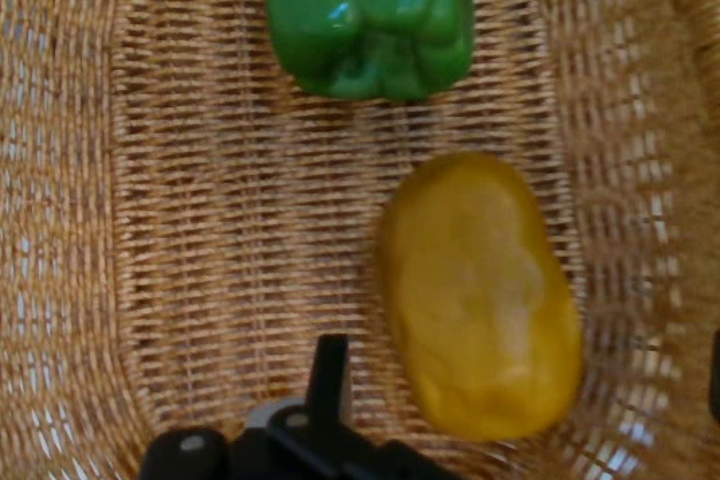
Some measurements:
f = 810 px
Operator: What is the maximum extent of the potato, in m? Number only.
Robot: 0.091
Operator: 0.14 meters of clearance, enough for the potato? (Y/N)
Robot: Y
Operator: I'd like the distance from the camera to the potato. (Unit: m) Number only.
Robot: 0.242
